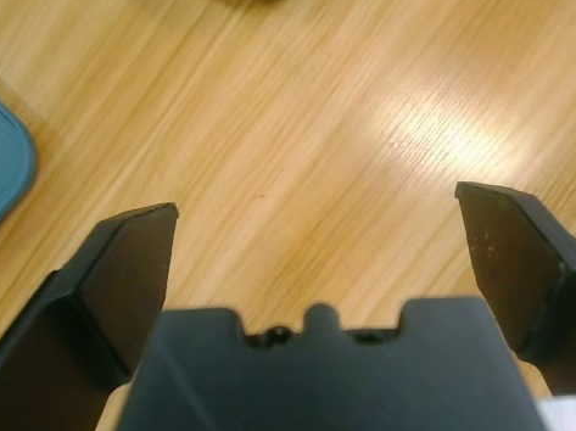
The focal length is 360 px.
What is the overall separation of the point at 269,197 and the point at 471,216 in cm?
15.1

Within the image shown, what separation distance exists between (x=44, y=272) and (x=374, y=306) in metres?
0.219

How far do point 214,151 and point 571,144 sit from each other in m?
0.242

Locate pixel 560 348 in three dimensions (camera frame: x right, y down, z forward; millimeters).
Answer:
(60, 29, 74)

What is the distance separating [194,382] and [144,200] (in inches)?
8.41

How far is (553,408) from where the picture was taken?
0.044 meters

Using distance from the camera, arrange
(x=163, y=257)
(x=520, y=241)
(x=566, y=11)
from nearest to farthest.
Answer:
(x=520, y=241)
(x=163, y=257)
(x=566, y=11)

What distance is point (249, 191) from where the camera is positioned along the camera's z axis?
9.51 inches

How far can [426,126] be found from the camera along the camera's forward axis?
0.782 feet

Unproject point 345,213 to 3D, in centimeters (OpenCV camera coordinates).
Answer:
(3.8, -0.1, 24.1)

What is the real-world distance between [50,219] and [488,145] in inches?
11.58

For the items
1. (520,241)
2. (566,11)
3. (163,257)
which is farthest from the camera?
(566,11)

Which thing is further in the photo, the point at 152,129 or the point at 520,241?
the point at 152,129

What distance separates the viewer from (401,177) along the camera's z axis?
0.785ft

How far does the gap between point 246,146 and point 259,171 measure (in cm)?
1.8

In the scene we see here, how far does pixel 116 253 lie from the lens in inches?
3.47

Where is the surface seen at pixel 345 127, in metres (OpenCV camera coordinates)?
(0.038, -0.059, 0.239)

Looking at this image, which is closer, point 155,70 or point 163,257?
point 163,257

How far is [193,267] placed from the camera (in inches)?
9.58

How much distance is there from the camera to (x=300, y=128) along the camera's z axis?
0.240 meters

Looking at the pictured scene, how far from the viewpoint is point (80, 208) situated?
0.801 feet

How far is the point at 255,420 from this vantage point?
0.043 metres
